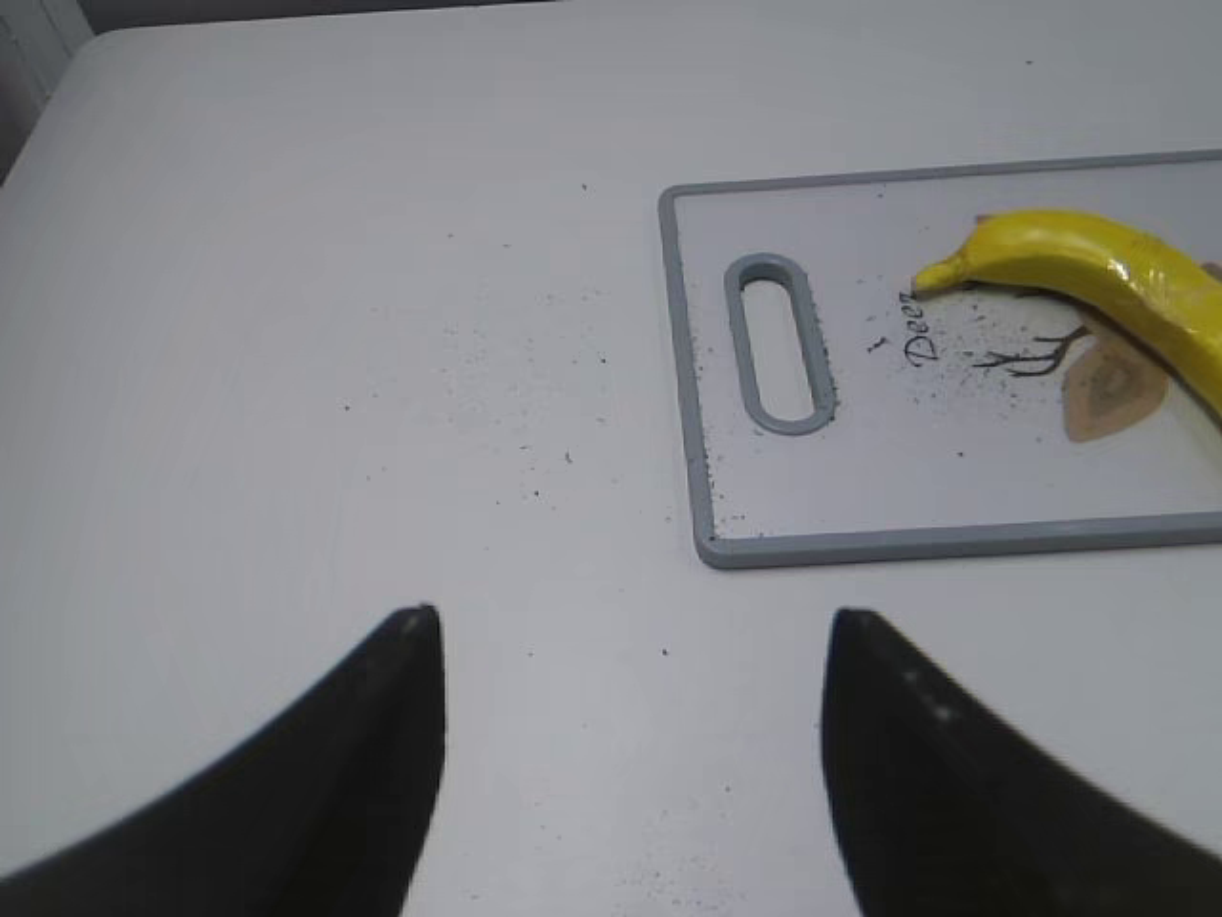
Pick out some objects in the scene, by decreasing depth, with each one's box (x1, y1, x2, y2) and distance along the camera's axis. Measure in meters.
yellow banana: [911, 210, 1222, 416]; 0.403 m
gray cutting board: [661, 153, 1222, 567]; 0.393 m

